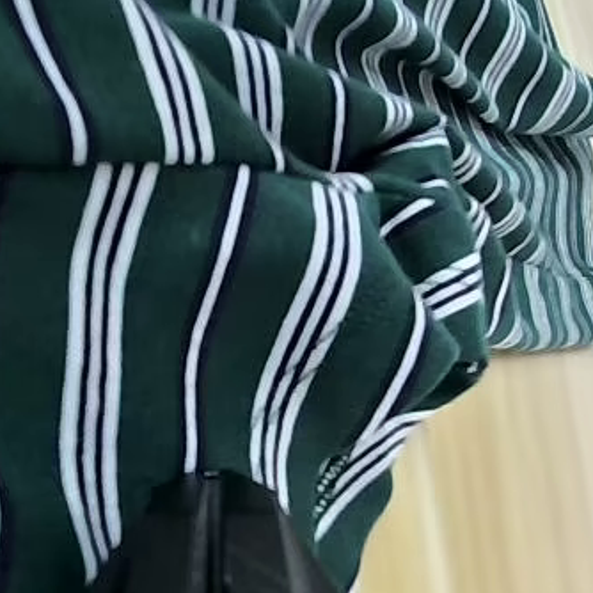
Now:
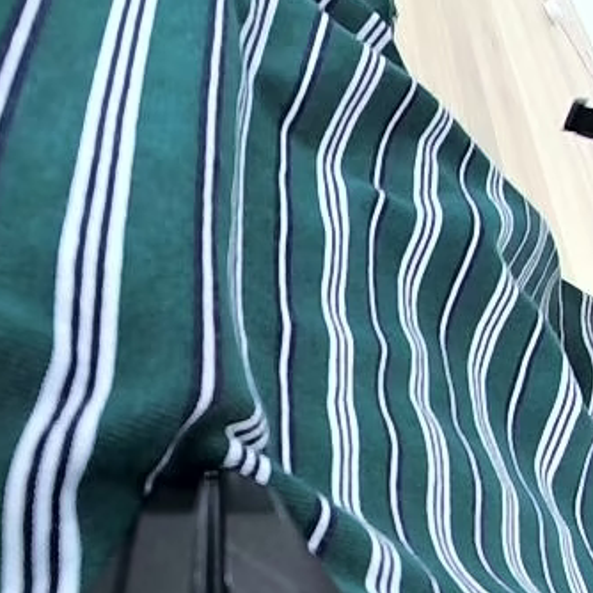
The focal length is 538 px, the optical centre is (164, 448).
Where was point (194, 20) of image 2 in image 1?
out of view
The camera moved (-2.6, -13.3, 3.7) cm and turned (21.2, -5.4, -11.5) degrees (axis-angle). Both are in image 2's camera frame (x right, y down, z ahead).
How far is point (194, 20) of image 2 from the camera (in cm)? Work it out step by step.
Match in image 1: out of view, so can't triangulate
Depth ~ 11.1 cm
